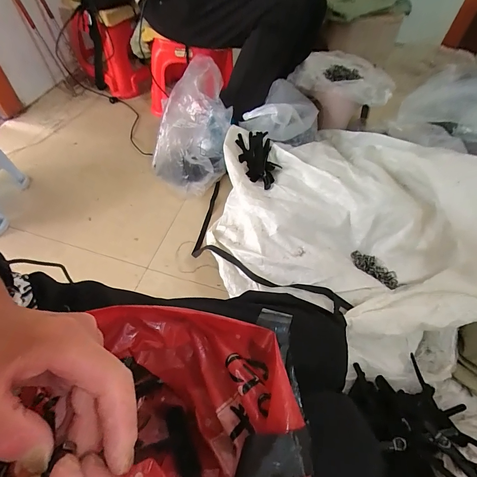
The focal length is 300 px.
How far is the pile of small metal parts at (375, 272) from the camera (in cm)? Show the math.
Edge pixels: (350, 254), (399, 285)
Actual size ≈ 12.7 cm
Size in pixels = sqrt((399 - 350)^2 + (285 - 254)^2) = 58 px
Depth = focal length * actual size / size in pixels = 300 * 12.7 / 58 = 65.7 cm
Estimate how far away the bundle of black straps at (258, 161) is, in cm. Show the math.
Edge pixels: (240, 133), (264, 189)
Actual size ≈ 15.7 cm
Size in pixels = sqrt((264 - 240)^2 + (189 - 133)^2) = 61 px
Depth = focal length * actual size / size in pixels = 300 * 15.7 / 61 = 77.2 cm
